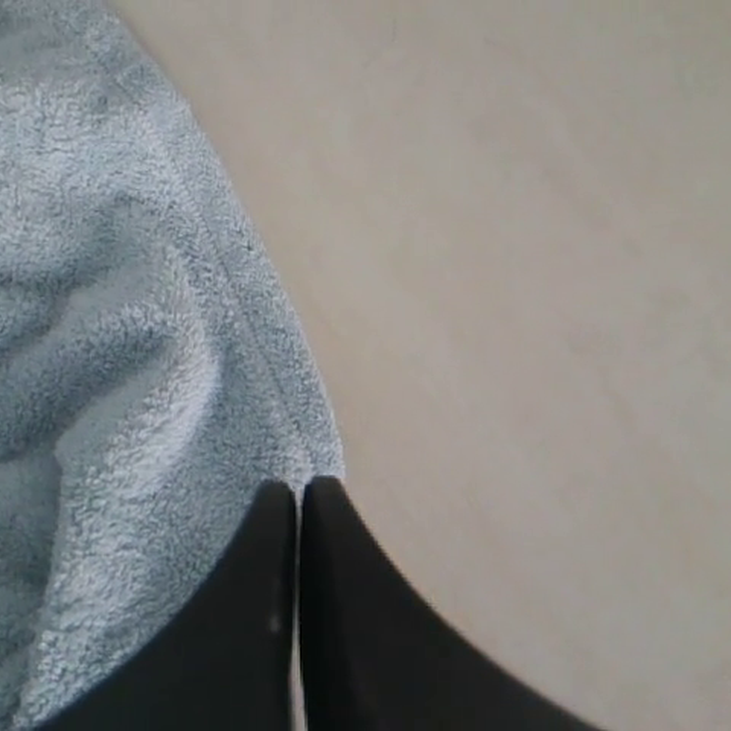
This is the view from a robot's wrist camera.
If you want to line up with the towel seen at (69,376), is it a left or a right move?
From what I can see, left.
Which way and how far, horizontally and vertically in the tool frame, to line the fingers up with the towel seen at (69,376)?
Shift 8.1 centimetres left and 3.7 centimetres down.
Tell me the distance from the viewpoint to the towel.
It's 27.0 centimetres away.
